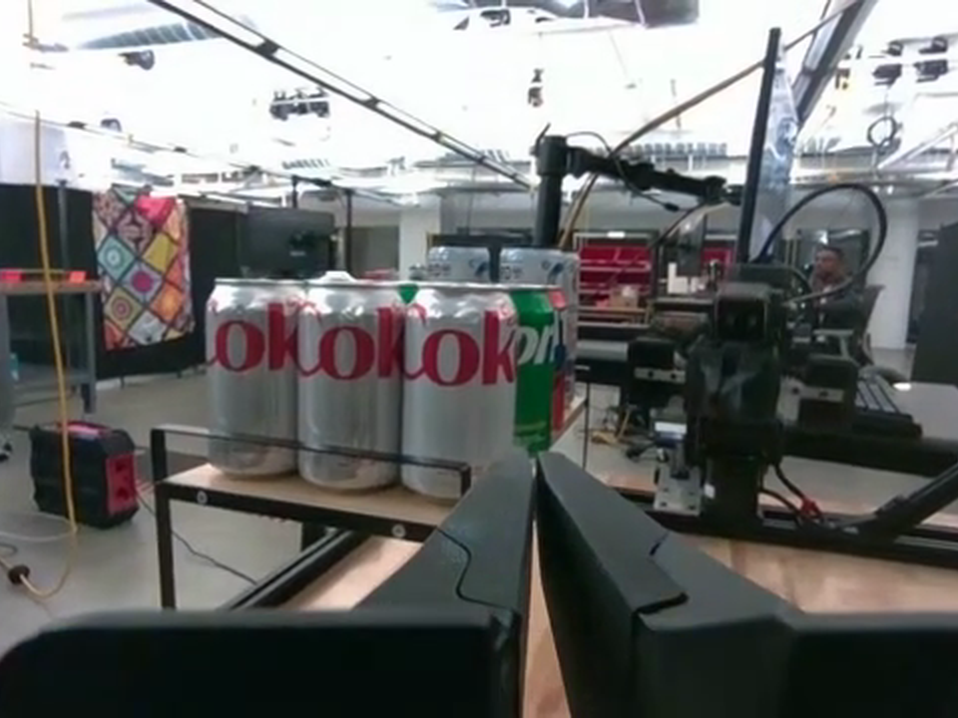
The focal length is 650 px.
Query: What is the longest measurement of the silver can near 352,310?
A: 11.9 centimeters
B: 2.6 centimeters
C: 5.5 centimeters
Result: A
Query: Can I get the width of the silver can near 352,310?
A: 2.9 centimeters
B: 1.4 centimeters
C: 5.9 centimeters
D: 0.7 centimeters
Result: C
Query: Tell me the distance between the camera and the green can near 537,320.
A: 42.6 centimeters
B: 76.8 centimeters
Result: A
